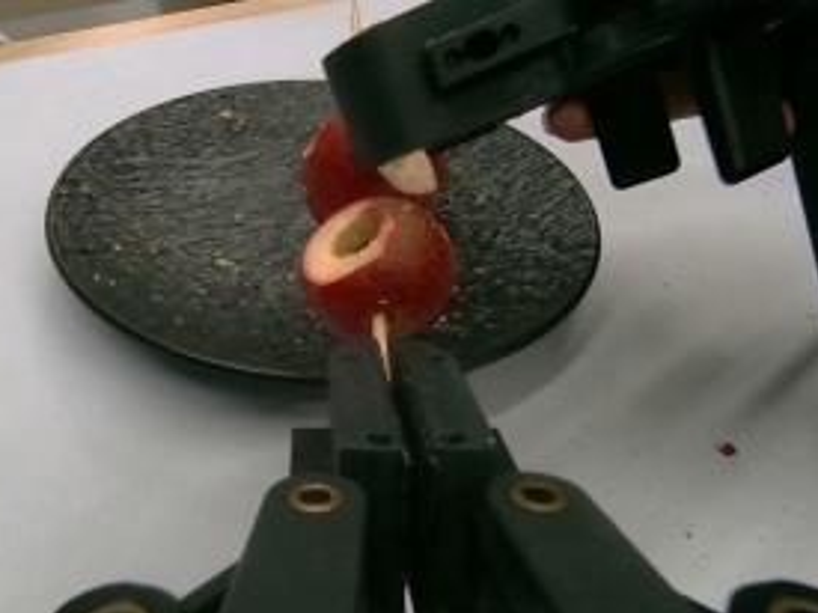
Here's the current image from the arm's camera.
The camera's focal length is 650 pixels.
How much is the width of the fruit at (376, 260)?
3.2 centimeters.

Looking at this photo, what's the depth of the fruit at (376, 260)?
12.8 centimeters.

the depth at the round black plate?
25.0 centimeters.

